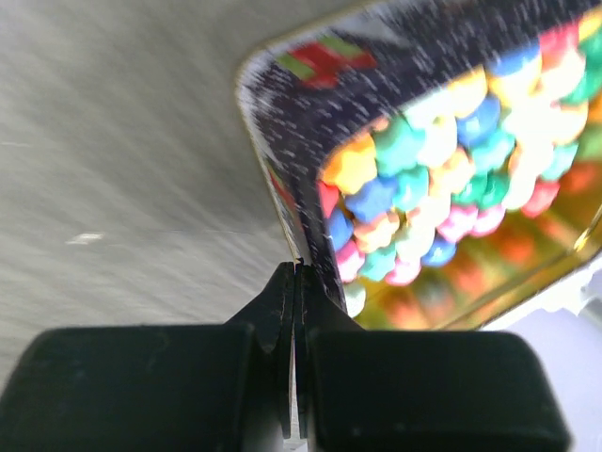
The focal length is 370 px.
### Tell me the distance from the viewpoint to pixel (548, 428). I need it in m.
0.029 m

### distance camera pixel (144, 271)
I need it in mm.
151 mm

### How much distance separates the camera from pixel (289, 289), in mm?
109 mm

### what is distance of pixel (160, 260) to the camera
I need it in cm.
15.1 cm

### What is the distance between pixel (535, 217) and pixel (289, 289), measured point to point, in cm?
19.8 cm

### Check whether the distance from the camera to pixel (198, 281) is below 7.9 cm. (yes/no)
no

